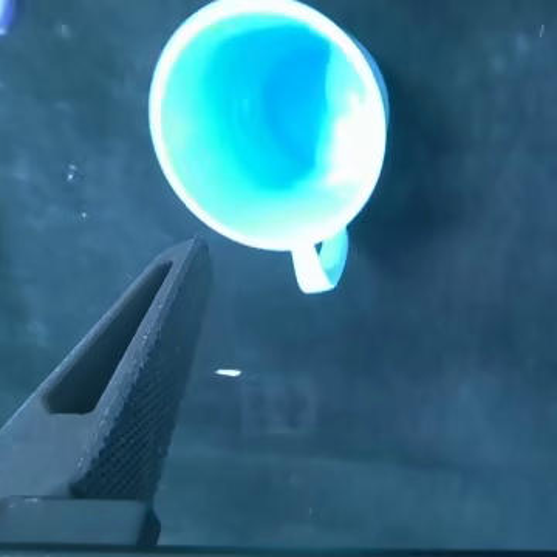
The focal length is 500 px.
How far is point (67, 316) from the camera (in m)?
0.314
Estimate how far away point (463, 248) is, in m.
0.268
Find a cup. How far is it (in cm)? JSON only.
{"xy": [271, 109], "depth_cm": 24.7}
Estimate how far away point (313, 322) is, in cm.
29.8
